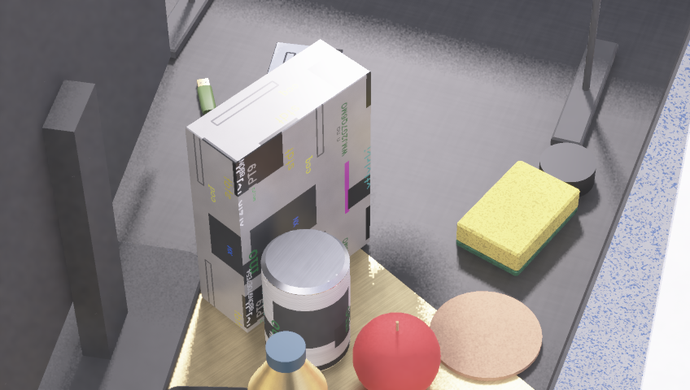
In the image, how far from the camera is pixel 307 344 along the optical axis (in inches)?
58.02

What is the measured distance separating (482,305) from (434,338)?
103mm

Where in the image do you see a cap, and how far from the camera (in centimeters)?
[569,165], 165.4 centimeters

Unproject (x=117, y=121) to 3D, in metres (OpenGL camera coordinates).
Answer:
(-0.198, 0.064, -1.525)

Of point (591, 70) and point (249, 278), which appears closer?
point (249, 278)

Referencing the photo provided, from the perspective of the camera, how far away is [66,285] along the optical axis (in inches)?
56.59

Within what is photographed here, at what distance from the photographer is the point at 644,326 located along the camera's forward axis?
2260mm

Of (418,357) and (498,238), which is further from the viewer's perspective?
(498,238)

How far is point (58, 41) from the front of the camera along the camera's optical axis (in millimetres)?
1331

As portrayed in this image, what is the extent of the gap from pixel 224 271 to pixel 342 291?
0.12 meters

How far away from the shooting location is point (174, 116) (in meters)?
1.74

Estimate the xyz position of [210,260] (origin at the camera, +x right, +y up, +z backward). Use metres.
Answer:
(-0.116, -0.057, -1.514)

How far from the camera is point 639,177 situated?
6.841ft

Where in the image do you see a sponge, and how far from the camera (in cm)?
(517, 218), 159.7 cm

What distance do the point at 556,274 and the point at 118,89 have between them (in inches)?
16.82

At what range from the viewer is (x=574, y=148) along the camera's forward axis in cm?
167.0

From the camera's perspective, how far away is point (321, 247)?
1.46 metres

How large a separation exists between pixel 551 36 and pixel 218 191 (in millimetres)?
525

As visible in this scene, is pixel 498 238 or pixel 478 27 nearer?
pixel 498 238
